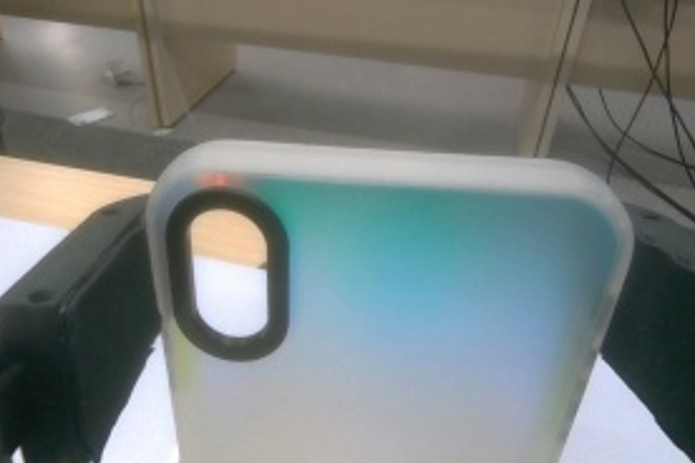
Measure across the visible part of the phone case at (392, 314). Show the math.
Real span ≈ 6.2 cm
Opposite edges: (162, 314), (610, 314)
Apparent span = 610 − 162 = 448 px
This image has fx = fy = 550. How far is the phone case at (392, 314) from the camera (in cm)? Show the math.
Distance = focal length × real span ÷ apparent span = 550 × 6.2 ÷ 448 = 7.6 cm
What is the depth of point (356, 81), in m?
2.181
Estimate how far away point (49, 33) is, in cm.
256.8
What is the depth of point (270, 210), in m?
0.069
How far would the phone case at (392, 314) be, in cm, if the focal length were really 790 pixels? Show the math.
Distance = focal length × real span ÷ apparent span = 790 × 6.2 ÷ 448 = 10.9 cm
